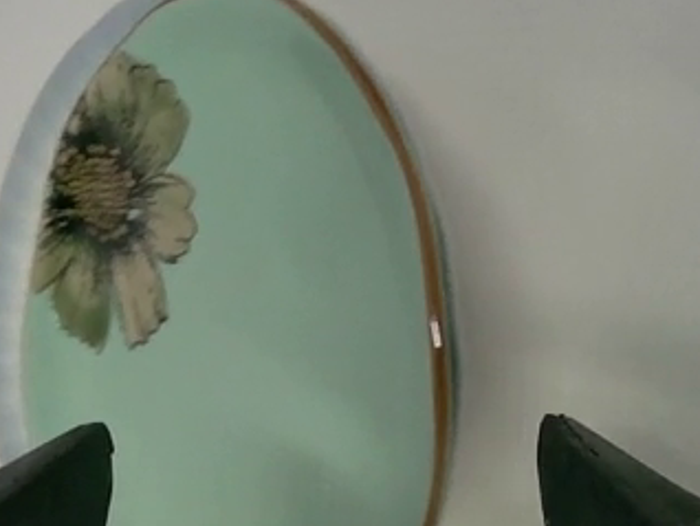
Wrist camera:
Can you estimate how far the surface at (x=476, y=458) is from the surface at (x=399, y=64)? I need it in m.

0.109 meters.

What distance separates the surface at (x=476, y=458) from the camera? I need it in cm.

22.4 centimeters.

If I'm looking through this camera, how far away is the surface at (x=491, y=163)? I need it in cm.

22.4 centimeters.

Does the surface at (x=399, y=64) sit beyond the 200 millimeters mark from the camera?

Yes.

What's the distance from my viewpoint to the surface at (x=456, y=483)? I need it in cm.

22.7 centimeters.

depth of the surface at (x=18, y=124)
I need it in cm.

37.0 centimeters.

